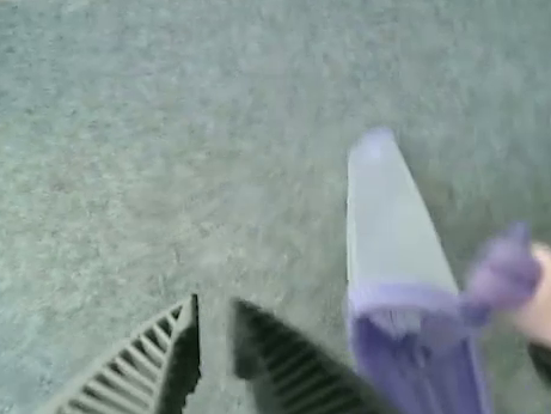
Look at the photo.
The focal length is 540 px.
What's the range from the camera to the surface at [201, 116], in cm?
40.8 centimeters
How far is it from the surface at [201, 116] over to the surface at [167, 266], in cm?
12.1 centimeters
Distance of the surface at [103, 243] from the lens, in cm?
36.3 centimeters
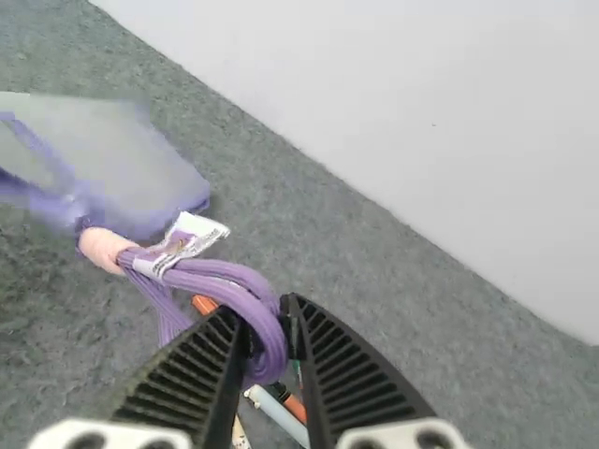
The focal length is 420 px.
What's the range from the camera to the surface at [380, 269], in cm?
49.4 centimeters
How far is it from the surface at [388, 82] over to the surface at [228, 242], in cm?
24.7 centimeters
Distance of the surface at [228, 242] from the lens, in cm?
41.4 centimeters
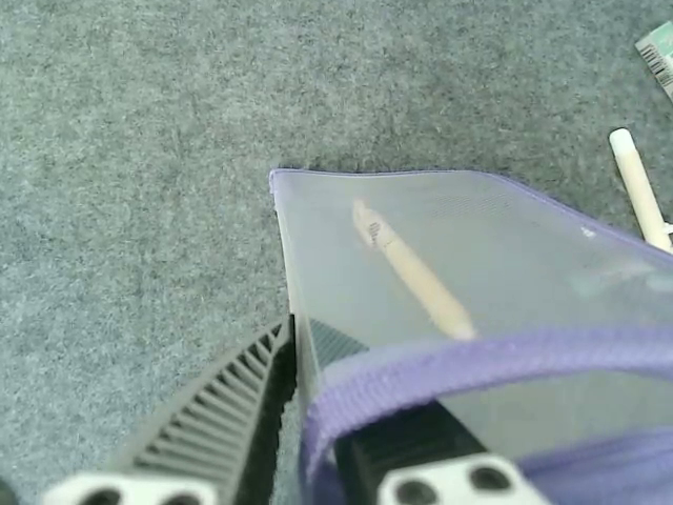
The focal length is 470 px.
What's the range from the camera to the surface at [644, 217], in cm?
29.0 centimeters
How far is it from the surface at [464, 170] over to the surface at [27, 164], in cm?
25.6 centimeters
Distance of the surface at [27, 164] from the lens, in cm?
27.4 centimeters
